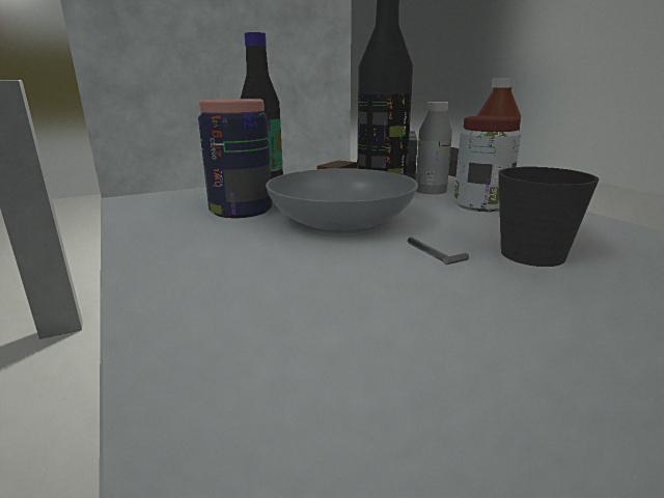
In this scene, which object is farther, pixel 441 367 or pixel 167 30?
pixel 167 30

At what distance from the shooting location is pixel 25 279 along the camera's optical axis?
182.1cm

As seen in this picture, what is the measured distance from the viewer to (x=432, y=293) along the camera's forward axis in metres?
0.357

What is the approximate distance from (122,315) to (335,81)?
90.0cm

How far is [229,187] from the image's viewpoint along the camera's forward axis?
1.769 ft

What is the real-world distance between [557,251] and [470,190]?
0.194 meters

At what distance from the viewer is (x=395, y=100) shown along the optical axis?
580 millimetres

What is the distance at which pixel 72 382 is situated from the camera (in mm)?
1646

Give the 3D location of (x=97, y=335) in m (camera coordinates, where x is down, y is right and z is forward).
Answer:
(0.396, -1.075, 1.951)

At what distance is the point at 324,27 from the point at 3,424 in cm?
162.2

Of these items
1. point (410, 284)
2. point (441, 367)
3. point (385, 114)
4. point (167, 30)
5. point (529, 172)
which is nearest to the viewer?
point (441, 367)

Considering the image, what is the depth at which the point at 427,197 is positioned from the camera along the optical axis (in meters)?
0.653

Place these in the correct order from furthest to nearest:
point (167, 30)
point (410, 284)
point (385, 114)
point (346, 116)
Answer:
point (346, 116) → point (167, 30) → point (385, 114) → point (410, 284)

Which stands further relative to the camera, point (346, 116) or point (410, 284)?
point (346, 116)

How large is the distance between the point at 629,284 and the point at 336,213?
0.274 m

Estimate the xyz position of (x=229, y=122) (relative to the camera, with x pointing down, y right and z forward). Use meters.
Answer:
(-0.151, -0.122, 0.511)

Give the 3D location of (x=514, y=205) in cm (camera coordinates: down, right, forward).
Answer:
(-4.0, 16.9, 39.6)

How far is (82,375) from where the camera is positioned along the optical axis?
168.7 cm

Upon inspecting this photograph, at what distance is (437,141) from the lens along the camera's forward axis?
0.642m

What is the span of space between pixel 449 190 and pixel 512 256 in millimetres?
296

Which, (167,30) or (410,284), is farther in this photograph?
(167,30)

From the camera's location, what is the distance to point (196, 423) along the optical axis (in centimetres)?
22.2

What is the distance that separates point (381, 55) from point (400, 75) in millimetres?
36
